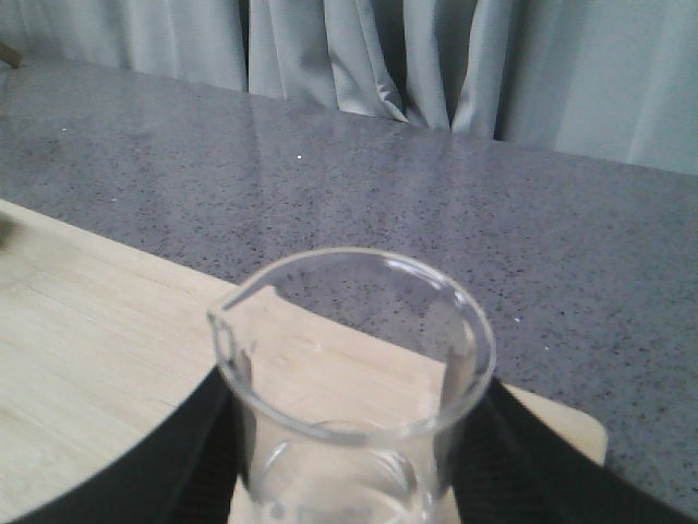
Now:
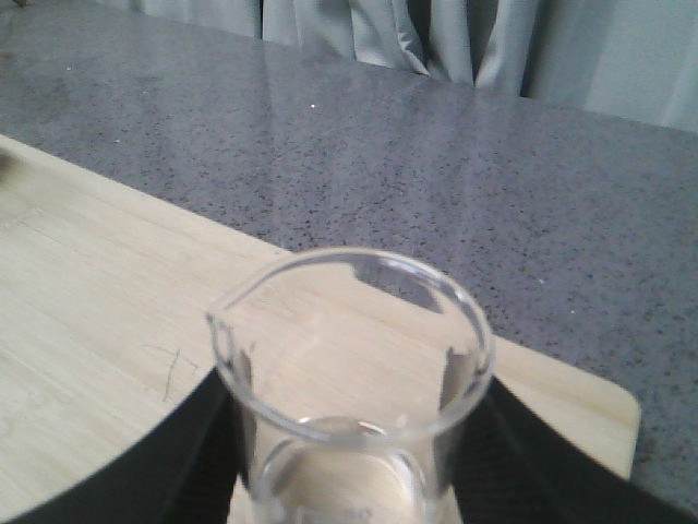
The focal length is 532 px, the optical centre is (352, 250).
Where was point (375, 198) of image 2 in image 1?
[360, 245]
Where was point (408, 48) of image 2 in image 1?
[387, 98]
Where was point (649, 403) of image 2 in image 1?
[618, 433]
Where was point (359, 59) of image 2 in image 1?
[341, 109]
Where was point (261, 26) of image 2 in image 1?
[247, 80]
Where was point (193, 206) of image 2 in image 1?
[189, 261]
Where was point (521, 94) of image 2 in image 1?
[495, 138]
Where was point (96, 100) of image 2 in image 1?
[92, 160]
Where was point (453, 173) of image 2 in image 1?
[432, 217]
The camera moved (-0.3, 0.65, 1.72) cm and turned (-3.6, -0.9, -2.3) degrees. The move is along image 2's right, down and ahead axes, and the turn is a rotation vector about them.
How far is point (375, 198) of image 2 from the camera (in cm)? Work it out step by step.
Match in image 1: (360, 245)
Lens distortion: small
Corrected for the turn = (360, 245) rotated by (3.6, 0.9, 2.3) degrees = (369, 212)
Shift in y = 212 - 198 = 14 px
Pixels from centre = 212 - 250 = -38 px
Depth = (focal length × move down - pixels from centre × move ahead) / shift = (532 × 0.65 - (-38) × 1.72) / 14 = (345.8 - (-65.36)) / 14 = 411.16 / 14 = 29.4 cm
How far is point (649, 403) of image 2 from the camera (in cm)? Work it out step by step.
Match in image 1: (618, 433)
Lens distortion: small
Corrected for the turn = (618, 433) rotated by (3.6, 0.9, 2.3) degrees = (616, 408)
Shift in x = 616 - 649 = -33 px
Pixels from centre = 616 - 352 = 264 px
Depth = (focal length × move right - pixels from centre × move ahead) / shift = (532 × (-0.3) - 264 × 1.72) / (-33) = (-159.6 - 454.08) / (-33) = -613.68 / (-33) = 18.6 cm
